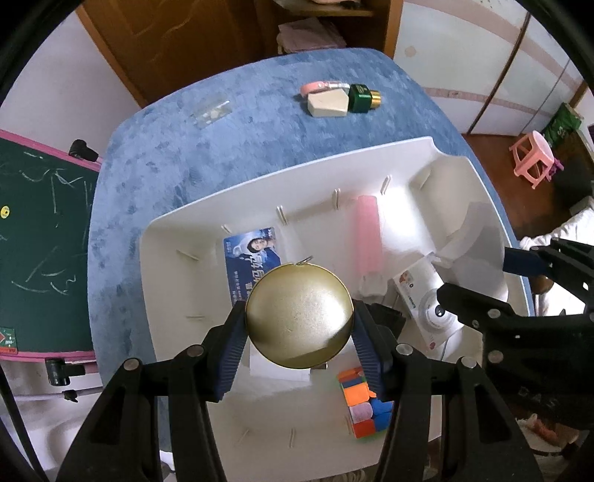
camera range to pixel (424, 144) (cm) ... 17
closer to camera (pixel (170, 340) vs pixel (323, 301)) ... pixel (323, 301)
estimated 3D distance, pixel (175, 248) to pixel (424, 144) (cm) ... 25
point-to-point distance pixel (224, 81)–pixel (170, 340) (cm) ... 43
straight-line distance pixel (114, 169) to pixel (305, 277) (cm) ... 43
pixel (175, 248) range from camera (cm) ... 20
